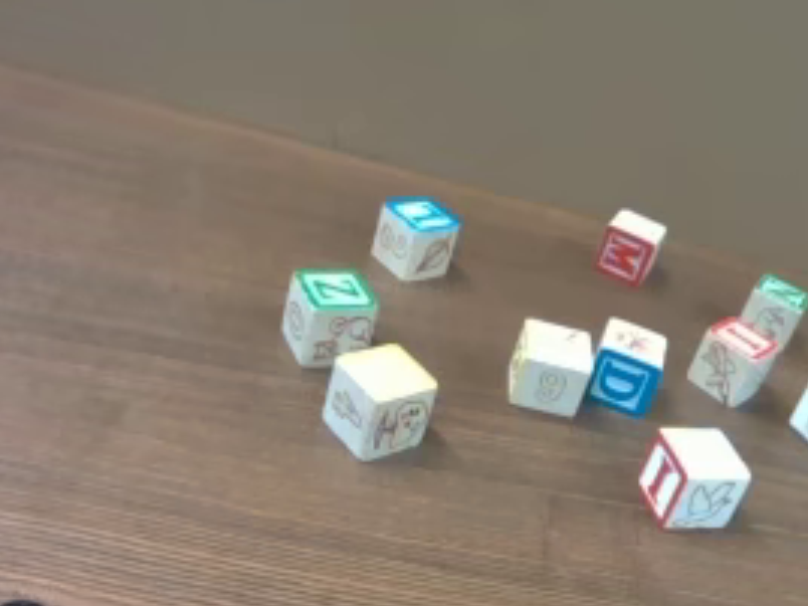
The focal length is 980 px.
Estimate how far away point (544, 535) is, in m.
0.37
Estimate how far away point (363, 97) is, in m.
0.60
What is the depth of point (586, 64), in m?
0.59
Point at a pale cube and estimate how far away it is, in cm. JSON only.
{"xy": [378, 408], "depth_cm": 36.4}
